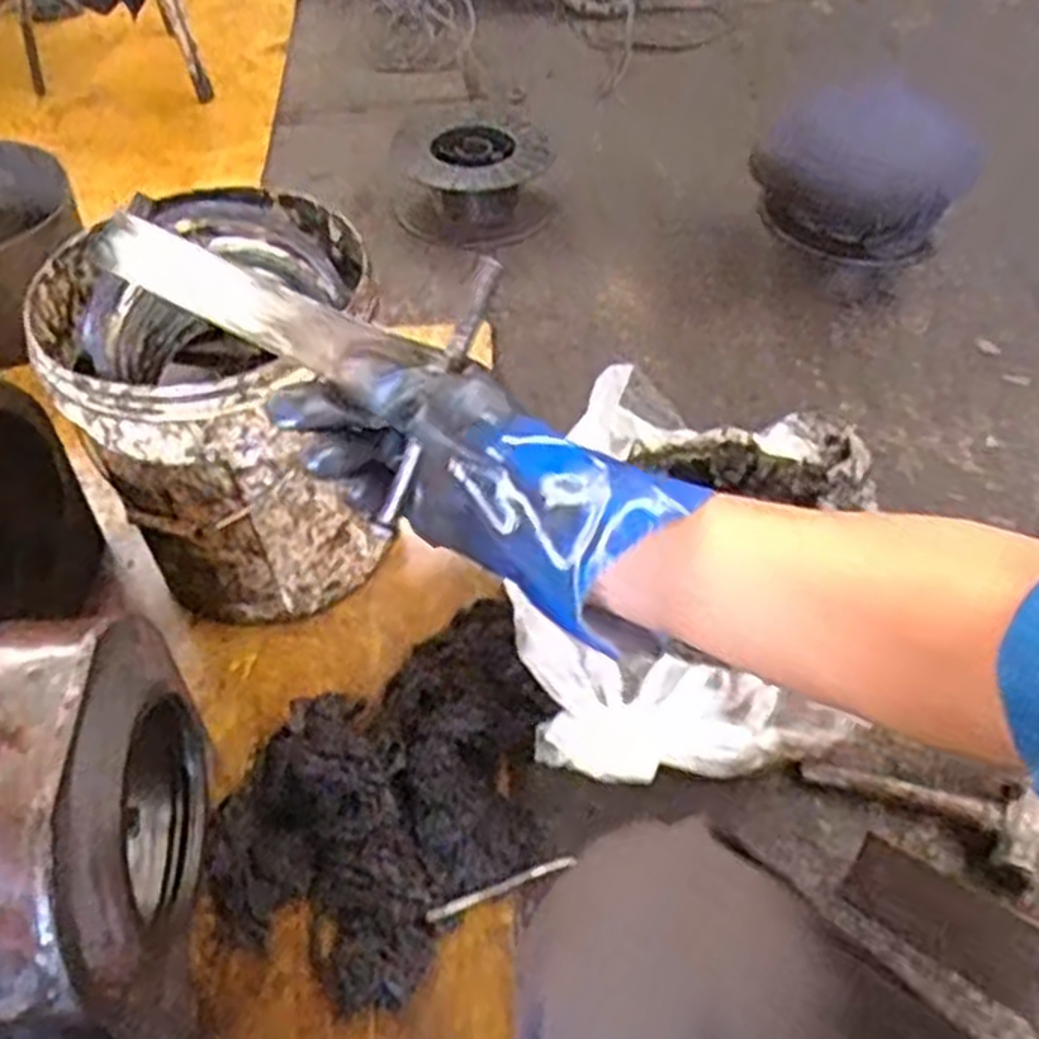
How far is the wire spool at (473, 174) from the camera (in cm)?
156.5
